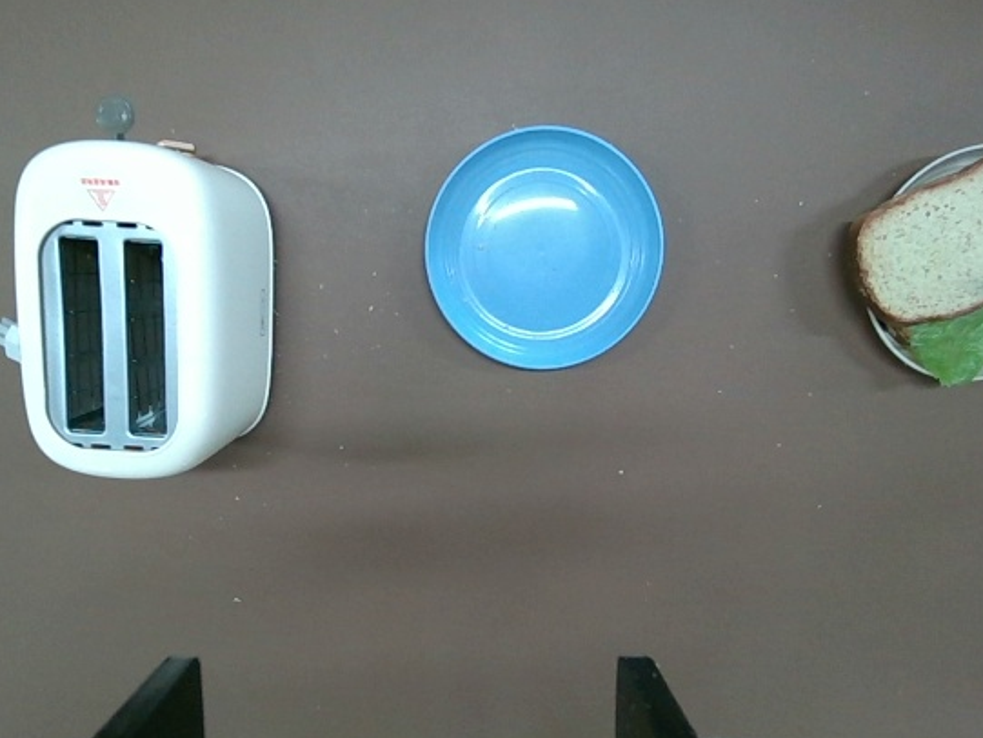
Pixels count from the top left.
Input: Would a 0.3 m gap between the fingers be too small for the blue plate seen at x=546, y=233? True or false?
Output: False
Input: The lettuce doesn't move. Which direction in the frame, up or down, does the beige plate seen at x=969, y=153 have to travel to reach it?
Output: Down
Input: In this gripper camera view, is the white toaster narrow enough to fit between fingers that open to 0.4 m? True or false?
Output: True
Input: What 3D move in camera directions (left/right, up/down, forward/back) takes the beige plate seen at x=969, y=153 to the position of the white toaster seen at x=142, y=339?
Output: Left 0.656 m / down 0.171 m / back 0.117 m
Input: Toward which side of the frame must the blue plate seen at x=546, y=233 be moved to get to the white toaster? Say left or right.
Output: Left
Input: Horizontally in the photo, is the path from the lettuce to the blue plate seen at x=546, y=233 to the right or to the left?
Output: Left
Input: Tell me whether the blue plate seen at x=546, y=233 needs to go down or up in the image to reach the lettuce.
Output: Down
